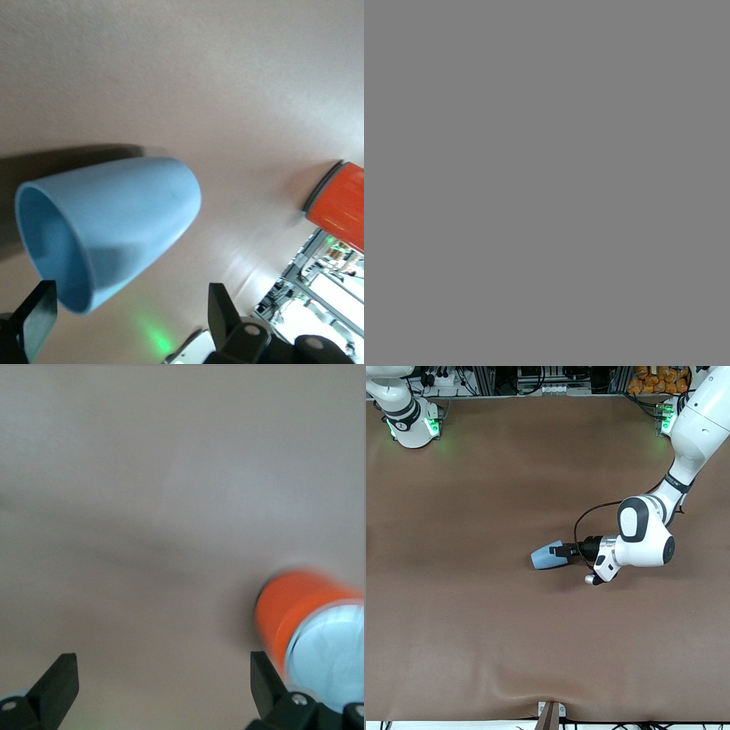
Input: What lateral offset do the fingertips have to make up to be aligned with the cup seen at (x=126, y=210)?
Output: Left 0.2 cm.
